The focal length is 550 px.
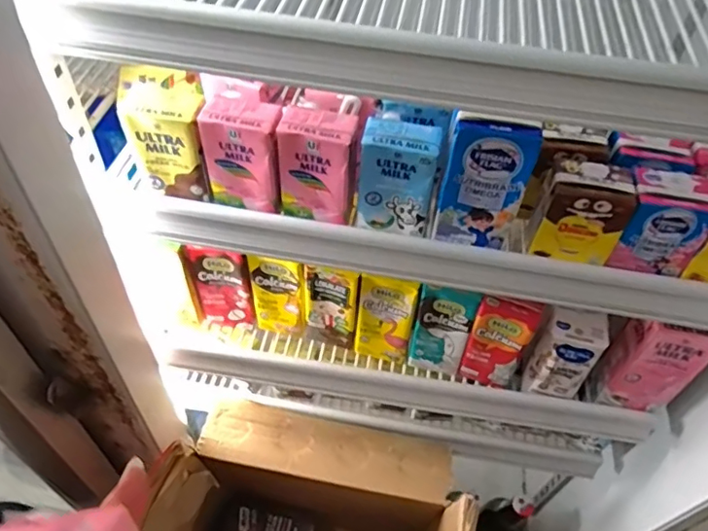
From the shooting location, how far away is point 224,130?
362 mm

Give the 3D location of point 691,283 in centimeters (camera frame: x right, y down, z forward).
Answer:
(23.8, 1.3, 38.9)

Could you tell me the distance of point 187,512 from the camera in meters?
0.561

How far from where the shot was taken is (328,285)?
49.4cm

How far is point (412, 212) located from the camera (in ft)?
1.271

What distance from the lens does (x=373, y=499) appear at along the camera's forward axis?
0.723m

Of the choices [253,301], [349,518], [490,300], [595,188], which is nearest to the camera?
[595,188]

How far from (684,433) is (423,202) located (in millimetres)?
346

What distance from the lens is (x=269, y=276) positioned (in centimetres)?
51.0

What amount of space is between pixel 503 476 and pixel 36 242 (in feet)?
2.863

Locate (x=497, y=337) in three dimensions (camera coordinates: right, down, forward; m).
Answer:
(0.124, 0.063, 0.480)

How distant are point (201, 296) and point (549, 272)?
32.0 centimetres

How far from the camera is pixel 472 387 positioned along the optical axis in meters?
0.543

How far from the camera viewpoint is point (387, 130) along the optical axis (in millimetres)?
360

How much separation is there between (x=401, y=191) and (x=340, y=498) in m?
0.514

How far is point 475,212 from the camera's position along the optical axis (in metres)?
0.377

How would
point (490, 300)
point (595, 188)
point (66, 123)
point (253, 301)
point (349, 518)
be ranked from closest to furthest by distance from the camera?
1. point (595, 188)
2. point (66, 123)
3. point (490, 300)
4. point (253, 301)
5. point (349, 518)

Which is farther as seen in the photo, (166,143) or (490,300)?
(490,300)

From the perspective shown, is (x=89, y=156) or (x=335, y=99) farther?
(x=89, y=156)

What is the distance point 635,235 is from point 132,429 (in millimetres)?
491

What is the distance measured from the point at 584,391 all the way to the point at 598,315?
0.117m

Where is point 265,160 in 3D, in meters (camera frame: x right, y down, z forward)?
(-0.060, -0.071, 0.375)
